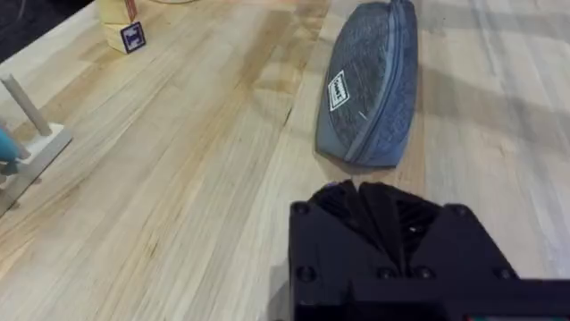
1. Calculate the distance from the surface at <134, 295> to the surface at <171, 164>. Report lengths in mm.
~110 millimetres
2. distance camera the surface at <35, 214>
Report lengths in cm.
~23.8 centimetres
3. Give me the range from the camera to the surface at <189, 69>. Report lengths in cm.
~36.7 centimetres
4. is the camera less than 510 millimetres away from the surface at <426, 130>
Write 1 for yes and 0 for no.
1
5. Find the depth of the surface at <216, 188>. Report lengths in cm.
~26.5 centimetres
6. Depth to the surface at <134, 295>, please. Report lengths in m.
~0.207 metres
